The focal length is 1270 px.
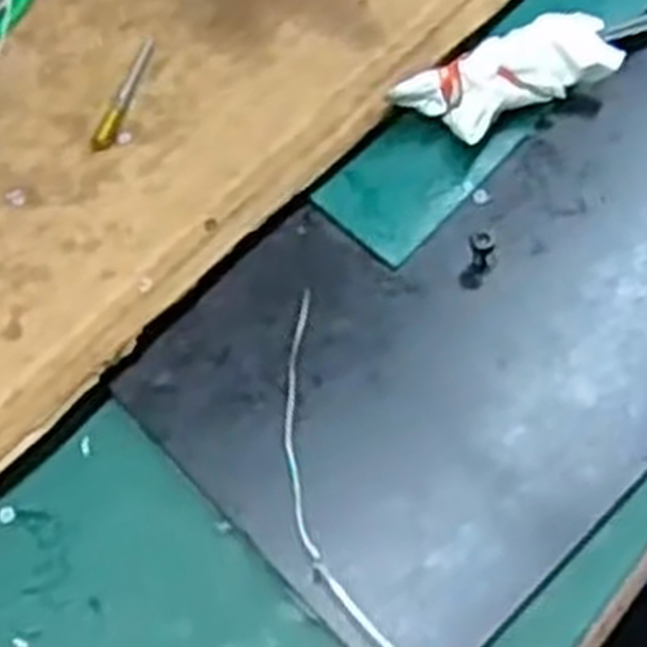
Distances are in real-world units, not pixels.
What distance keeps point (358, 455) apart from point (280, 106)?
0.10 meters

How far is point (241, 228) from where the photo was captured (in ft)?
1.14

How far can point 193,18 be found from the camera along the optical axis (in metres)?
0.38

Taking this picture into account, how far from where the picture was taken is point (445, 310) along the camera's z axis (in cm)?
34.5

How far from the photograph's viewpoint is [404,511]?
32.6 centimetres

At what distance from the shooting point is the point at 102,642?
1.057ft

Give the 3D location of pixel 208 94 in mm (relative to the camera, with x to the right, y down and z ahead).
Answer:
(-33, -66, 366)

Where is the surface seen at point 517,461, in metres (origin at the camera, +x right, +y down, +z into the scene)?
(0.050, 0.035, 0.330)

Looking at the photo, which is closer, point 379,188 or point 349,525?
point 349,525

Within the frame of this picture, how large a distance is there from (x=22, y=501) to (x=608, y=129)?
7.57 inches

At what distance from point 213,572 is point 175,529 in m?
0.01

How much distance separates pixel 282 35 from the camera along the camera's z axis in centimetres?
37.2

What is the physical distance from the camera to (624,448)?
1.080 ft

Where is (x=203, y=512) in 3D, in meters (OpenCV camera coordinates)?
(-0.030, 0.047, 0.330)

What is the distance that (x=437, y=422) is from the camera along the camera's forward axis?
13.22 inches

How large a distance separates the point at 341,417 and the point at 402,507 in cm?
2.8

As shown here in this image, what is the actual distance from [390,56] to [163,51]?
0.07 metres

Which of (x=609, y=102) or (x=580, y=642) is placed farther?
(x=609, y=102)

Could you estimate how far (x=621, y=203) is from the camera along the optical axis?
1.176ft

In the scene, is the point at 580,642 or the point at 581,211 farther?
the point at 581,211

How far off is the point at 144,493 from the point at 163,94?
4.48 inches
